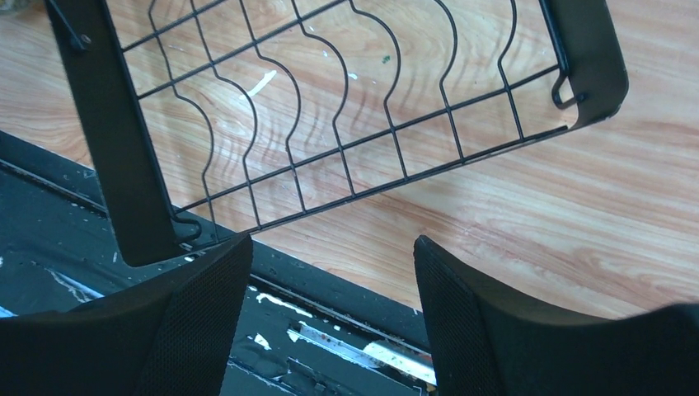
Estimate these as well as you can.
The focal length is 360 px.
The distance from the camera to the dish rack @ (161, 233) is 0.254 m.
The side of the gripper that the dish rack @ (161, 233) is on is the left.
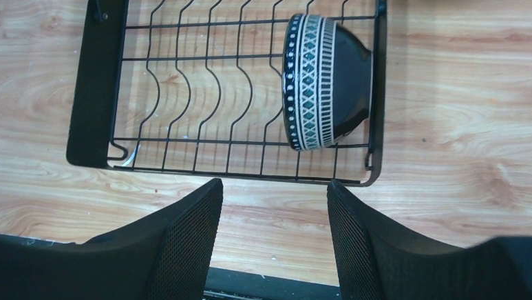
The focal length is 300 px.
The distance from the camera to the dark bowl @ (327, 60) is 0.200 m.
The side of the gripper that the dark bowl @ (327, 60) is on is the right.
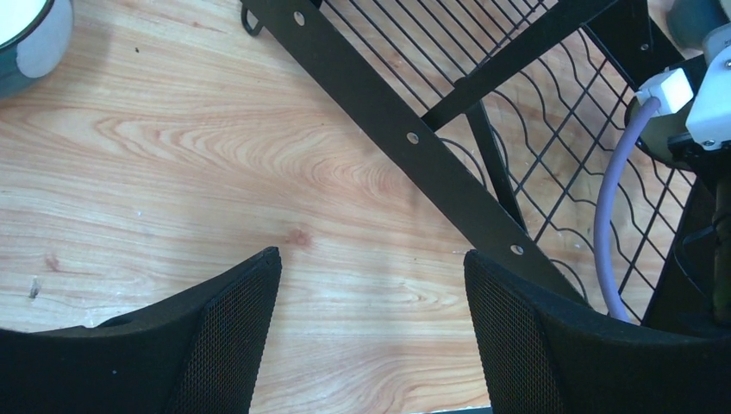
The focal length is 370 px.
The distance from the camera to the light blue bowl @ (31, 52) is 0.162 m.
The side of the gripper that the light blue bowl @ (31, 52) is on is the left.
